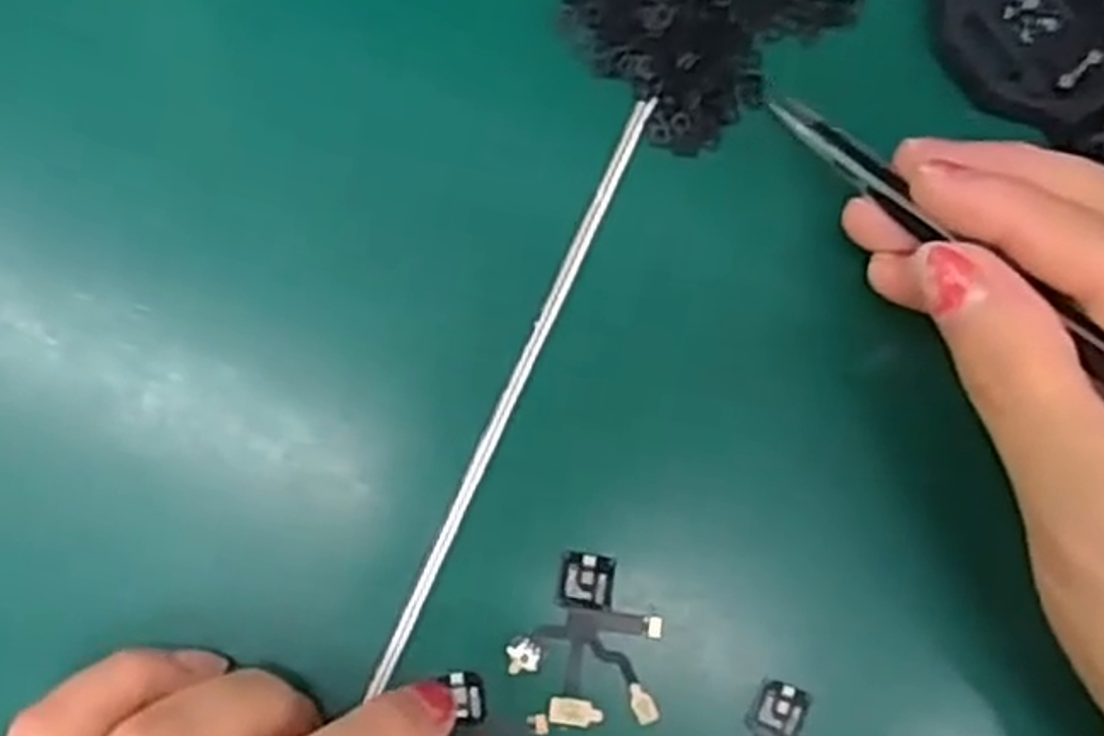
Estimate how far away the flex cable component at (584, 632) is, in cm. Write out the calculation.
Edges: (580, 551), (580, 730)
Real size ≈ 3.8 cm
Apparent size = 730 - 551 = 179 px
Focal length ≈ 1170 px
Distance from the camera = focal length * real size / apparent size = 1170 * 3.8 / 179 = 24.8 cm
